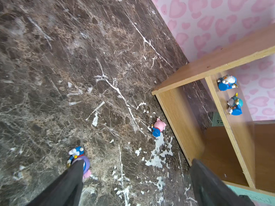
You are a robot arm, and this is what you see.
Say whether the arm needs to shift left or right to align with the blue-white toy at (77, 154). left
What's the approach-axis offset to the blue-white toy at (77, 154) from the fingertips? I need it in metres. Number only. 0.084
